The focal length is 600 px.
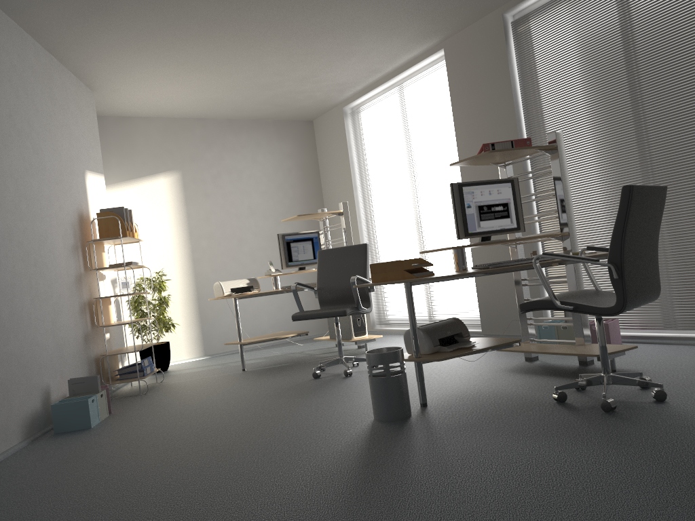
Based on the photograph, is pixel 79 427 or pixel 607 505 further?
pixel 79 427

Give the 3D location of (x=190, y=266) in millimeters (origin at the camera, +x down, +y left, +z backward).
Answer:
(79, 1926, -7377)

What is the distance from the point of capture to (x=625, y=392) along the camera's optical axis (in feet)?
10.4

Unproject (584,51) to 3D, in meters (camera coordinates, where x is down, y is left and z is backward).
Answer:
(-1.66, -1.88, -4.78)

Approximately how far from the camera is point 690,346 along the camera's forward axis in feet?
13.7

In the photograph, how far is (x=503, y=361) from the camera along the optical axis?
4.50m

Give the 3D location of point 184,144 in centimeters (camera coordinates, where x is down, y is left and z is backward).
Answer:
(-144, 202, -747)

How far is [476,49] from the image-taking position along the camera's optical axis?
18.6 feet

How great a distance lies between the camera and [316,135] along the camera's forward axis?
8.41m

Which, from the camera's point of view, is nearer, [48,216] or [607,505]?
[607,505]

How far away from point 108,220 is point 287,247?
1.77 m

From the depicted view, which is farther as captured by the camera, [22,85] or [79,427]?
[22,85]

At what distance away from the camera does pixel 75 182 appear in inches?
210

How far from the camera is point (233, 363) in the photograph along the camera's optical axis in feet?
21.4

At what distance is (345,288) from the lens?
516 cm

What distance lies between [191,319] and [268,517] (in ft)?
18.0

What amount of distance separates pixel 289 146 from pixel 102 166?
2748 mm

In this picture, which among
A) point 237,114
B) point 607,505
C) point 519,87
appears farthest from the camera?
point 237,114

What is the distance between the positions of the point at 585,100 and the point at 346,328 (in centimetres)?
303

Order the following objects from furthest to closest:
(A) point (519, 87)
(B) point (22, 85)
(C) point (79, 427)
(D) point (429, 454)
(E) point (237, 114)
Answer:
(E) point (237, 114)
(A) point (519, 87)
(B) point (22, 85)
(C) point (79, 427)
(D) point (429, 454)

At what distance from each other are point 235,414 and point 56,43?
3396mm

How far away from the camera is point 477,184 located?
157 inches

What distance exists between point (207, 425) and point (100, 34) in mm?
3299
